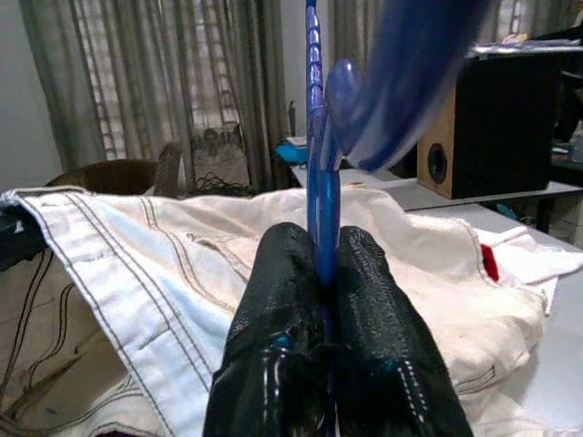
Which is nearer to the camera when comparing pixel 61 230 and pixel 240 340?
pixel 240 340

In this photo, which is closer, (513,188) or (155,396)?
(155,396)

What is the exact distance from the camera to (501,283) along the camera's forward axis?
1.457 ft

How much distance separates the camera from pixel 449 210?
0.850m

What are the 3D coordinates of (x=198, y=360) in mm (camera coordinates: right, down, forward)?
(-49, 80, 201)

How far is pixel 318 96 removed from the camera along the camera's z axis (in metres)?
0.109

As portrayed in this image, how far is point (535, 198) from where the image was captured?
0.871 m

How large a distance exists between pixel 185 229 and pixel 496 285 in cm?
36.6

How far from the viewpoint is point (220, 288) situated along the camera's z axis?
0.822 feet

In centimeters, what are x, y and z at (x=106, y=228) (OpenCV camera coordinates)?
(-11.4, 0.9, 23.2)

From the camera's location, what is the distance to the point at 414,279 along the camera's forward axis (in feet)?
1.407

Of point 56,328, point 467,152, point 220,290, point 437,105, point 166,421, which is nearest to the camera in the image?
point 437,105

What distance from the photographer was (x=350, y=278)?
72 mm

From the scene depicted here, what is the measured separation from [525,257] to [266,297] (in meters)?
0.640

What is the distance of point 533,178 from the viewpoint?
2.891ft

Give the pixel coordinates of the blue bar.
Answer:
(315, 117)

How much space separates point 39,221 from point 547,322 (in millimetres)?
489

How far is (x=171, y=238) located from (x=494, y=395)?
0.270m
